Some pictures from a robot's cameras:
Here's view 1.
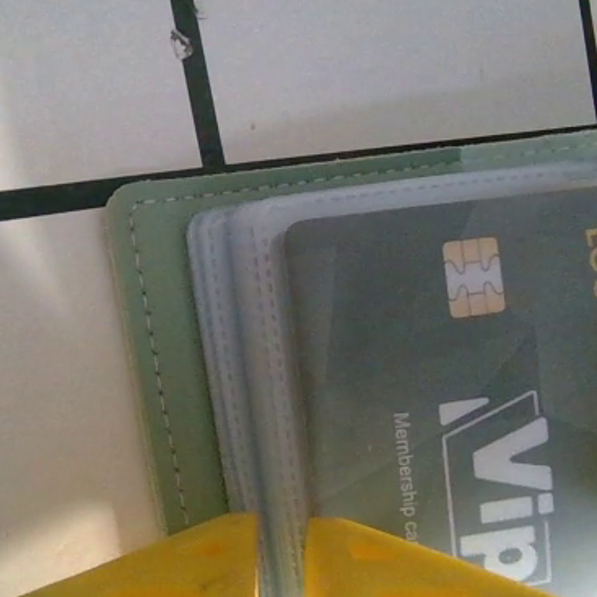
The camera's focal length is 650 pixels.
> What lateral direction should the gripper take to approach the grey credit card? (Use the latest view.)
Right
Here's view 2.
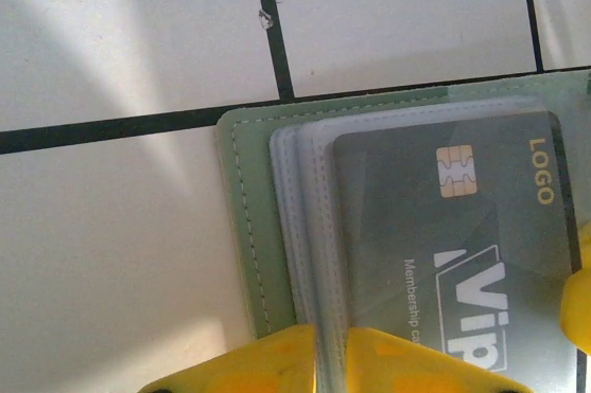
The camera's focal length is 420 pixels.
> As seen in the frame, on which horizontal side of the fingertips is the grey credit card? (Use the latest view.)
Right
